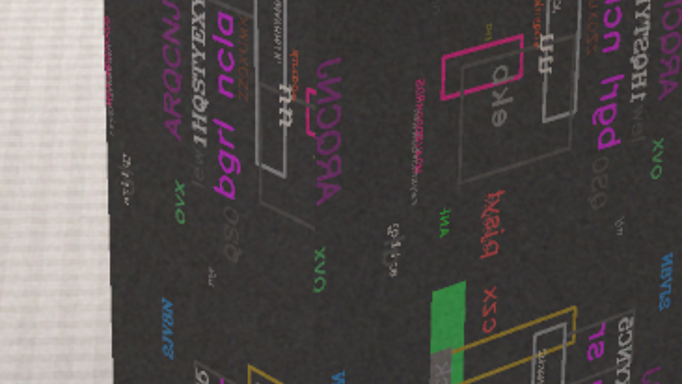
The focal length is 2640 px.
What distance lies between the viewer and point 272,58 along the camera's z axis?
469mm

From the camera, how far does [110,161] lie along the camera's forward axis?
0.52 metres

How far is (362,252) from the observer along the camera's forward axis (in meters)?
0.48

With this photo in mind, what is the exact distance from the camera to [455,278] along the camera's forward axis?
500 millimetres

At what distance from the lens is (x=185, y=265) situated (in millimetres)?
508

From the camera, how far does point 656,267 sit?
1.763ft
